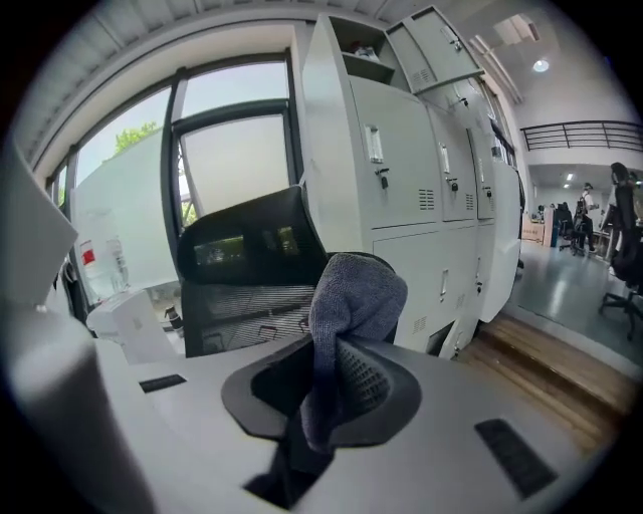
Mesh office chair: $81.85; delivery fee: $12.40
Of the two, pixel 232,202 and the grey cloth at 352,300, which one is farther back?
pixel 232,202

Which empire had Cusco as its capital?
The Inca Empire

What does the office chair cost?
$81.85

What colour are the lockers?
White

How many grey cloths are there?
There is one grey cloth.

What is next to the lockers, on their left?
A window

